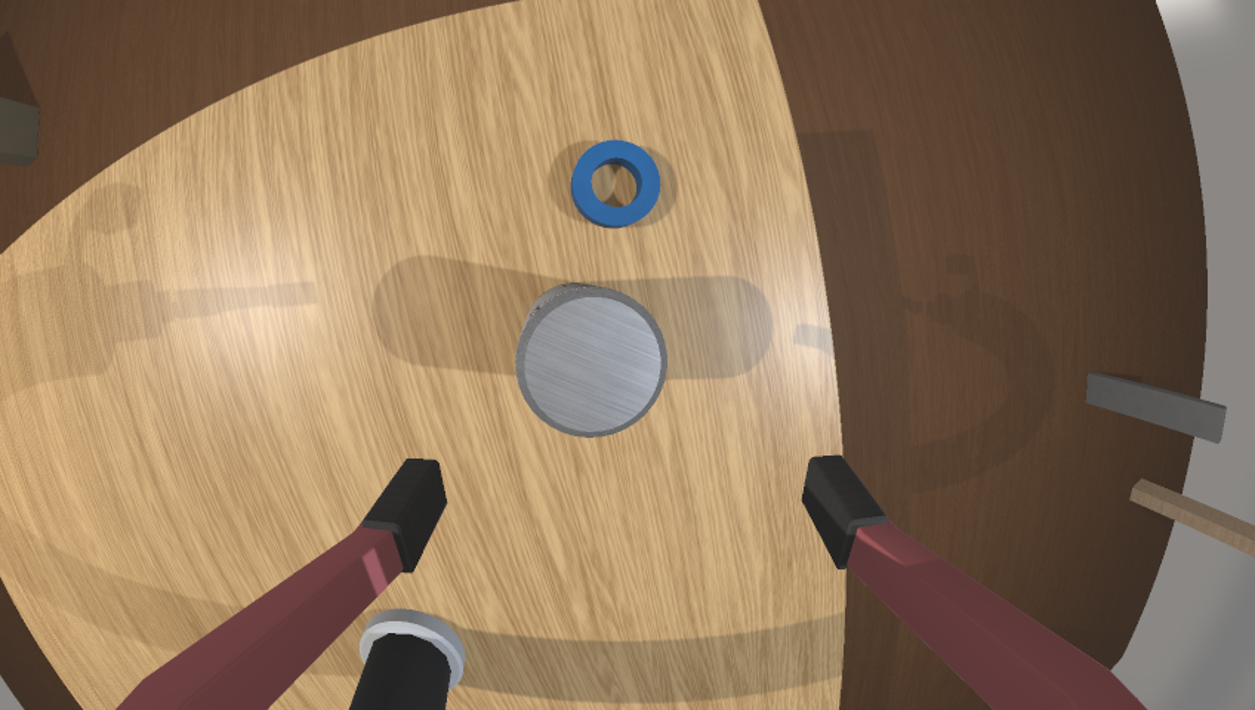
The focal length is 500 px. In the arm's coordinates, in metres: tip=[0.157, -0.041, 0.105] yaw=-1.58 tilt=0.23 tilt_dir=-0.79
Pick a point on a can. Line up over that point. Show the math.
Can: pixel (589, 360)
Where the gripper would land: (580, 378)
Gap right in the picture ≈ 0.004 m
Gap up in the picture ≈ 0.008 m
Picture right, in the arm's axes = (cos(yaw), sin(yaw)) = (cos(-1.58), sin(-1.58)) = (-0.009, -1.000)
Picture up, in the arm's axes = (-sin(yaw), cos(yaw)) = (1.000, -0.009)
Move = gap right × picture right + gap up × picture up = 0.004 × (-0.009, -1.000) + 0.008 × (1.000, -0.009) = (0.008, -0.004) m
New position = tip + move = (0.157, -0.041) + (0.008, -0.004) = (0.165, -0.045) m
Distance to move = √(0.008² + (-0.004)²) = 0.009 m
Already lined up (within 0.02 m)? 0.009 < 0.02, so yes
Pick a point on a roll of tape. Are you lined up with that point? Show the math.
Roll of tape: pixel (628, 161)
Where the gripper would land: (580, 378)
Gap right in the picture ≈ 0.039 m
Gap up in the picture ≈ 0.115 m
Picture right, in the arm's axes = (cos(yaw), sin(yaw)) = (cos(-1.58), sin(-1.58)) = (-0.009, -1.000)
Picture up, in the arm's axes = (-sin(yaw), cos(yaw)) = (1.000, -0.009)
Move = gap right × picture right + gap up × picture up = 0.039 × (-0.009, -1.000) + 0.115 × (1.000, -0.009) = (0.115, -0.040) m
New position = tip + move = (0.157, -0.041) + (0.115, -0.040) = (0.272, -0.081) m
Distance to move = √(0.115² + (-0.040)²) = 0.122 m
Lined up (within 0.02 m)? 0.122 ≥ 0.02, so no
